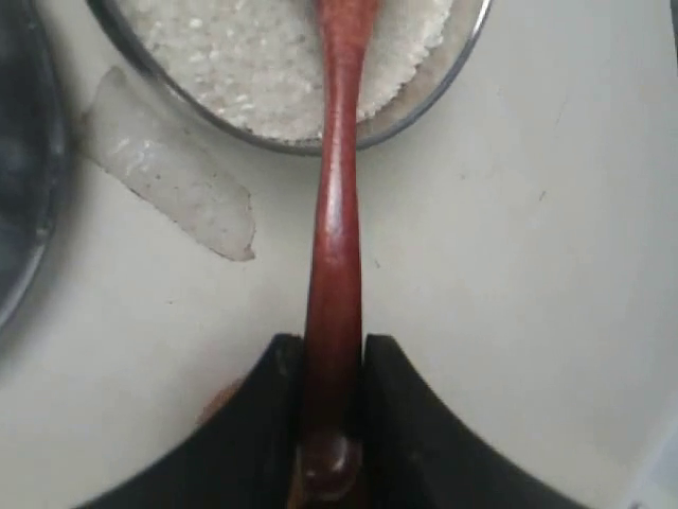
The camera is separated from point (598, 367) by 46.3 centimetres.
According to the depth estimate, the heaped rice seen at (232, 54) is 13.8 centimetres from the camera.
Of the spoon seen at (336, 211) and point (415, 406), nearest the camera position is point (415, 406).
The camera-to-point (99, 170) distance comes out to 18.0 centimetres.
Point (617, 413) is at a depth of 51.6 centimetres.
